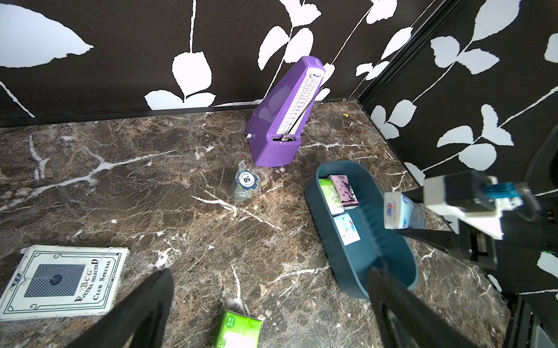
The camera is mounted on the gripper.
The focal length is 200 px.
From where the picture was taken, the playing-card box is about 8.3 inches away.
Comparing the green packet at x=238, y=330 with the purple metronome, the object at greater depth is the purple metronome.
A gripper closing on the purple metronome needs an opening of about 3.8 inches.
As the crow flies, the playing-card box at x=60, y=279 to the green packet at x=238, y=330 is 8.0 inches.
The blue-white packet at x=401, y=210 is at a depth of 11.2 inches.
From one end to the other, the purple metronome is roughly 7.9 inches.
